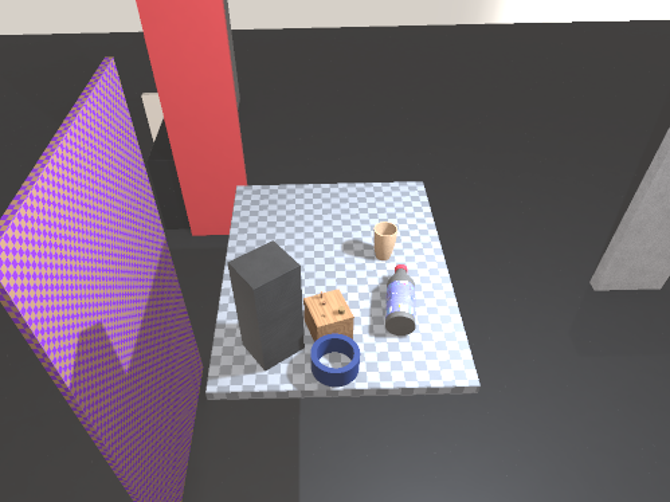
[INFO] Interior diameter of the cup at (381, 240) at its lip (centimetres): 5.1
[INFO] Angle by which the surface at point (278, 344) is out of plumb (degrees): 0
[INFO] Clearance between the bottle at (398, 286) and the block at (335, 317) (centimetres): 7.0
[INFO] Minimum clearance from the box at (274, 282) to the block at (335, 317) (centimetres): 2.5
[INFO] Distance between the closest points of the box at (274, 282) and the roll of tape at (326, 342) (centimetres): 3.2
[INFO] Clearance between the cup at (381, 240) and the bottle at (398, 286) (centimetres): 5.6
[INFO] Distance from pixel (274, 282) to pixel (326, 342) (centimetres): 21.8
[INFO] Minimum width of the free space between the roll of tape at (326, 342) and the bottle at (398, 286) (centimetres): 8.9
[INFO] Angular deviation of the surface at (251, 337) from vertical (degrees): 0
